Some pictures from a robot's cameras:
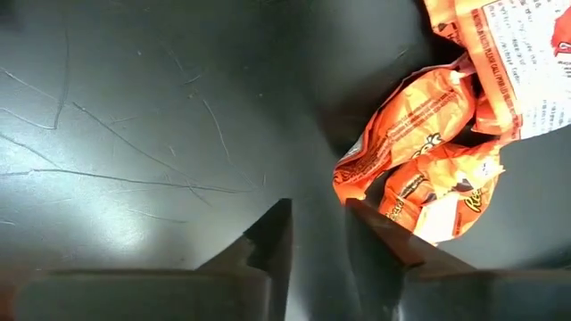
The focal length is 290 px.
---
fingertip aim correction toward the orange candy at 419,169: right 1.9 inches, up 0.2 inches
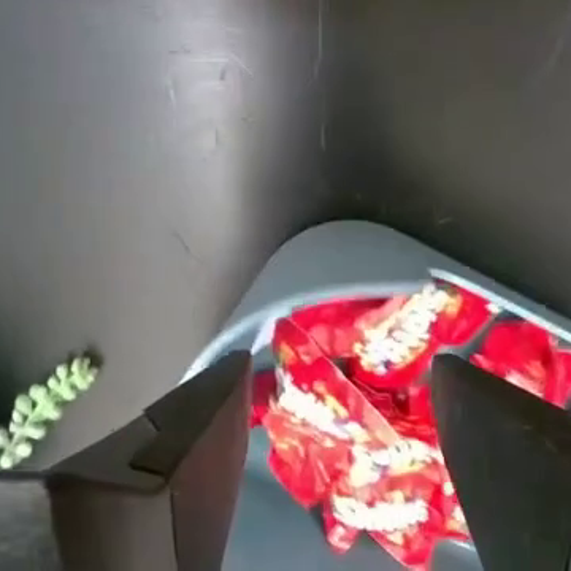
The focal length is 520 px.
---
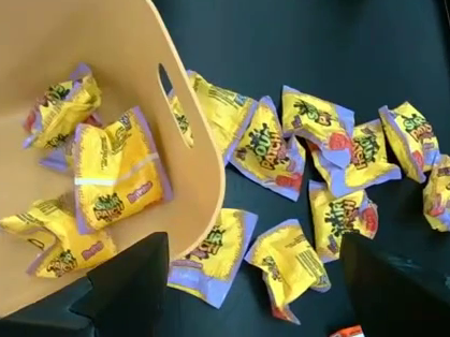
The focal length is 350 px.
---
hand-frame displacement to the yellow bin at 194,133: left 1.0 inches, up 0.5 inches, forward 4.4 inches
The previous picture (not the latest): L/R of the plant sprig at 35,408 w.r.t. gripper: left
